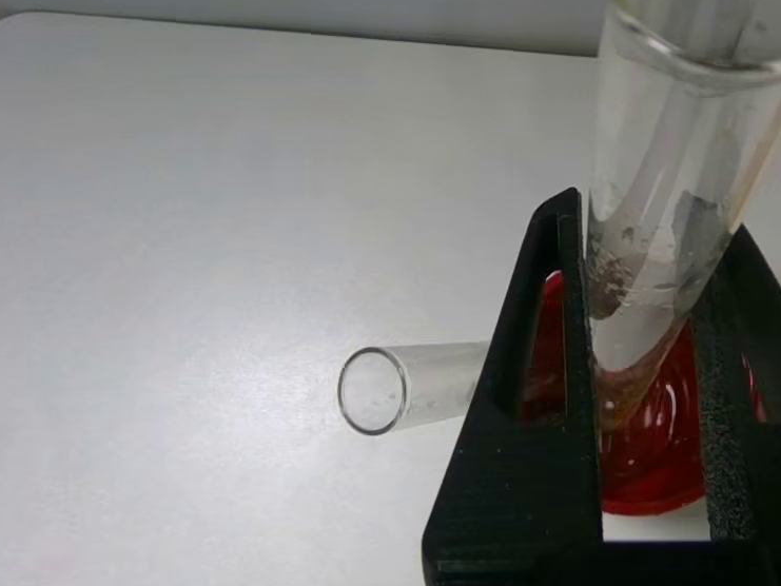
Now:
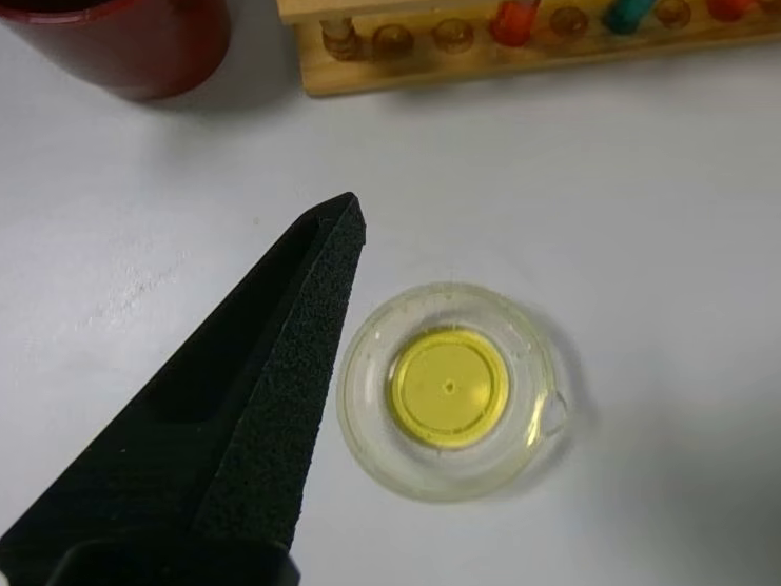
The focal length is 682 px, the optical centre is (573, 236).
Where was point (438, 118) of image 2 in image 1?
out of view
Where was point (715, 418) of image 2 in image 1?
out of view
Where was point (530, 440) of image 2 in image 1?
out of view
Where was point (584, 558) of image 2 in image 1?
out of view
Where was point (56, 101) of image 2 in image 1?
hidden
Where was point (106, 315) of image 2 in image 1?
out of view
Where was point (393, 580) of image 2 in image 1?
out of view
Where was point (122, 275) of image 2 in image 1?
out of view
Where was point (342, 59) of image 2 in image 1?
out of view
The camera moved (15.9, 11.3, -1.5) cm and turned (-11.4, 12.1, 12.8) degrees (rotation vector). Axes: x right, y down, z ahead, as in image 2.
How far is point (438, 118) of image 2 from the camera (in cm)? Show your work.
Match in image 1: out of view, so can't triangulate
Estimated depth ~ 34.3 cm
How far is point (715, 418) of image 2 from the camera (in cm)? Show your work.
Match in image 1: out of view, so can't triangulate
Estimated depth ~ 34.4 cm
